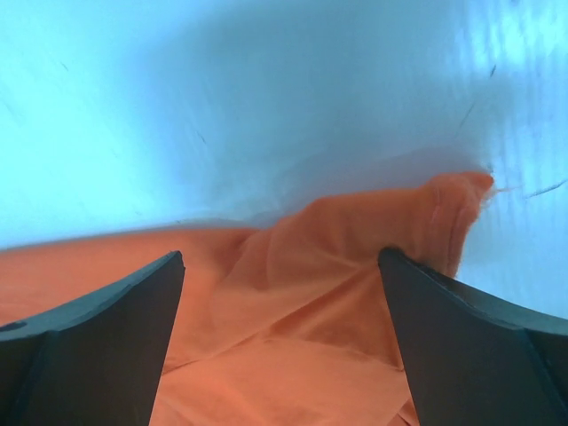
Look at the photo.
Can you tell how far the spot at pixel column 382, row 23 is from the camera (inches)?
4.2

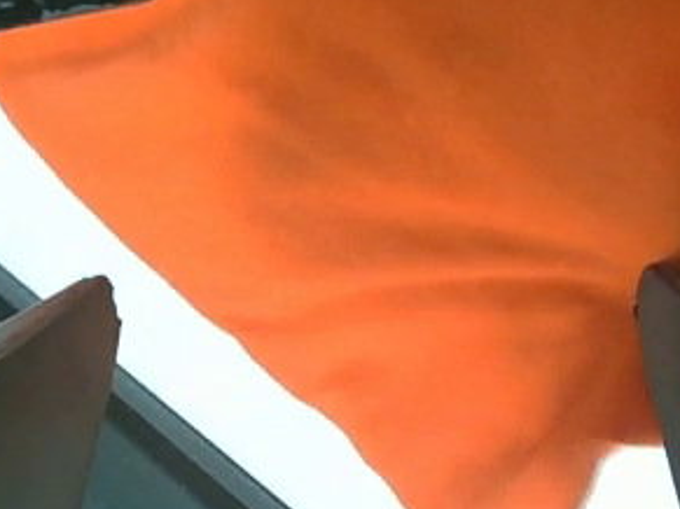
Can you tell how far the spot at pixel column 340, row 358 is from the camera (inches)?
7.9

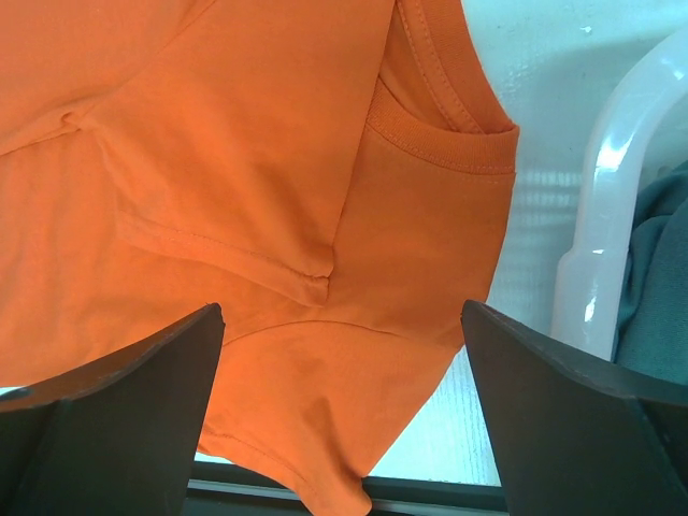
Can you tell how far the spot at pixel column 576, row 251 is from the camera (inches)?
4.6

